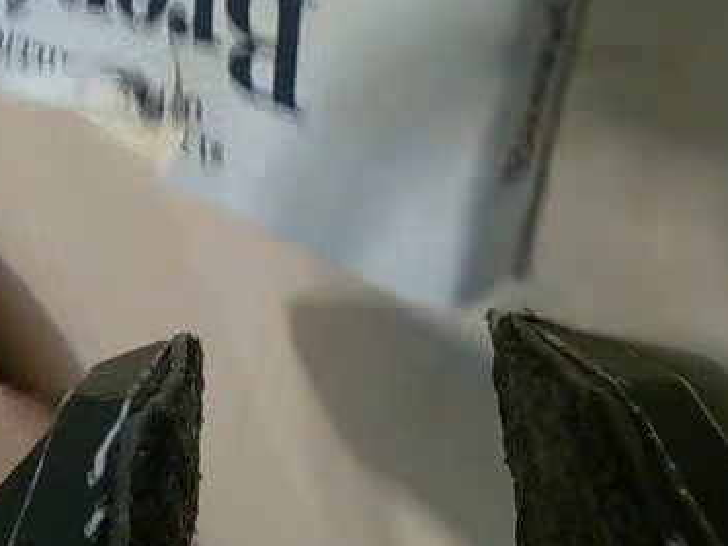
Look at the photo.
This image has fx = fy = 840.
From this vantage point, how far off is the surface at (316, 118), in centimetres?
9.8 cm
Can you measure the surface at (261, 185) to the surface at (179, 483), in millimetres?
41 mm
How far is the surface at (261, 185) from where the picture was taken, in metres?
0.108 m
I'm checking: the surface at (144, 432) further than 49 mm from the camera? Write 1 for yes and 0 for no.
1
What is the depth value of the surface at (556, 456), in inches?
3.3 in
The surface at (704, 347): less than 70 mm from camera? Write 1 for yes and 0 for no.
0
